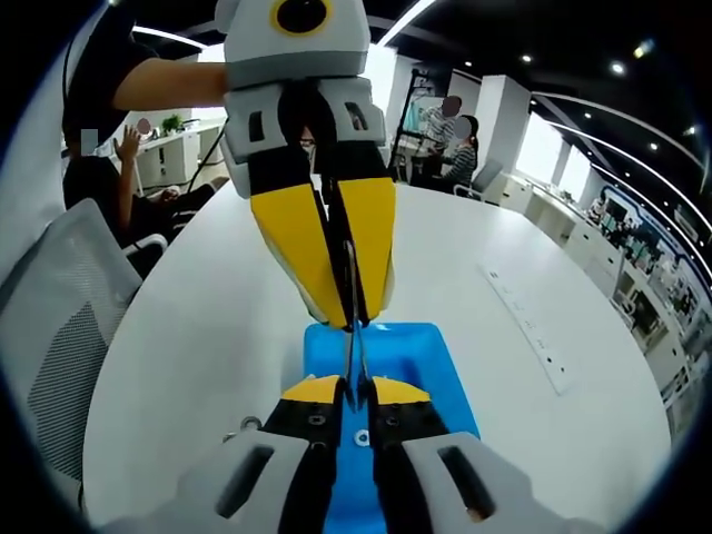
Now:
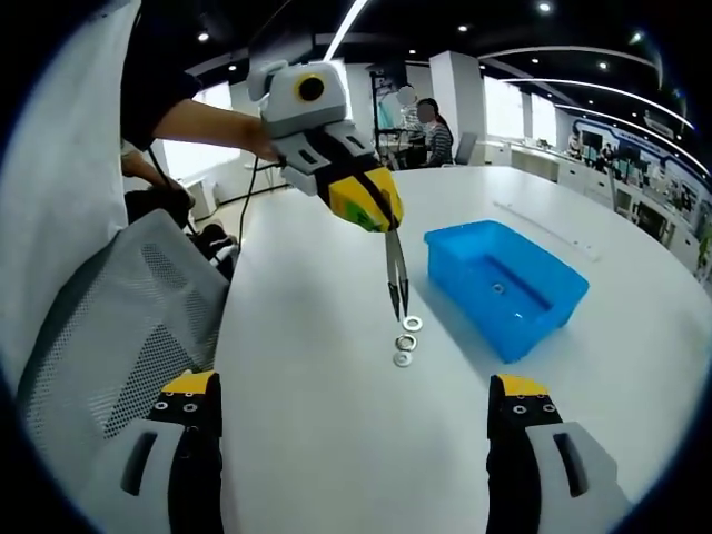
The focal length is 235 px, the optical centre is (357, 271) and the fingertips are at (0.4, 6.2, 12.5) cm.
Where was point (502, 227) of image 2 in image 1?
[438, 335]
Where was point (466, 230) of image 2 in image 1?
[395, 333]
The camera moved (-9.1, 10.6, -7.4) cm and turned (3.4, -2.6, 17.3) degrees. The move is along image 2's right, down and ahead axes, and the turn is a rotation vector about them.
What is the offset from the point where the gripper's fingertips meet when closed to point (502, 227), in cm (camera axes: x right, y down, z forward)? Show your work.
Same point in image 1: (438, 335)
Lens distortion: too large to triangulate
Depth ≈ 26.5 cm
Right of the camera ≈ 19.1 cm
Down from the camera ≈ -5.9 cm
Offset = (right, down, depth) - fingertips = (19.1, -5.9, 26.5) - (0.4, 6.2, 12.5) = (18.7, -12.1, 14.0) cm
Would closing now pinch that exact spot? no
